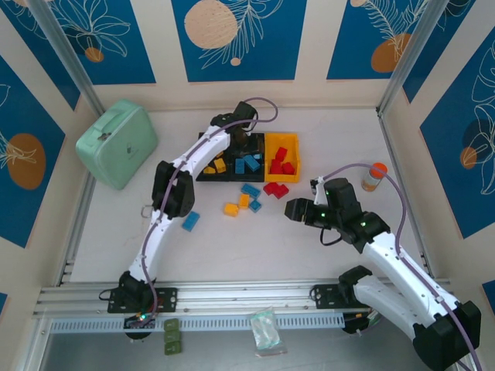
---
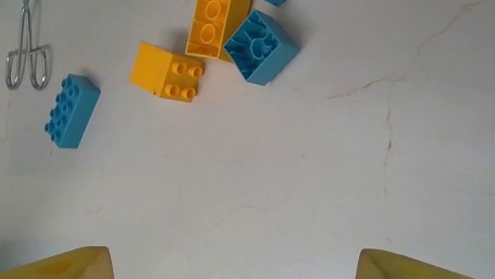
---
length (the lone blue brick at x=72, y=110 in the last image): 6.9 cm
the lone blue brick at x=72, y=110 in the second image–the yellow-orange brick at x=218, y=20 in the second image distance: 18.1 cm
